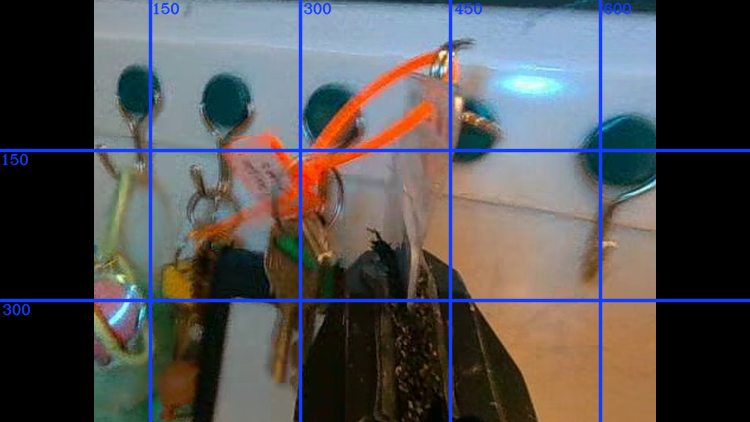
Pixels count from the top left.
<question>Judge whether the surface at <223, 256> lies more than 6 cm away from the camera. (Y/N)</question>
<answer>Y</answer>
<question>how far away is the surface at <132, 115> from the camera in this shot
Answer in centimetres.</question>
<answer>17</answer>
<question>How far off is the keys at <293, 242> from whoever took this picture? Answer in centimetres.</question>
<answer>12</answer>
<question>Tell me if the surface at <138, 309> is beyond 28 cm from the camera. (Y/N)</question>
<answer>N</answer>
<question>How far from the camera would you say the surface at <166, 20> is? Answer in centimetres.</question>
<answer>17</answer>
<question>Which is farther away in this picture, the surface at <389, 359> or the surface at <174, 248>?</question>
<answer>surface at <174, 248></answer>
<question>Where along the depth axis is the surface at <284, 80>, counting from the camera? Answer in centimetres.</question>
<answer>15</answer>
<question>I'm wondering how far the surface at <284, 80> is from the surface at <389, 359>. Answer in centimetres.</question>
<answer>11</answer>
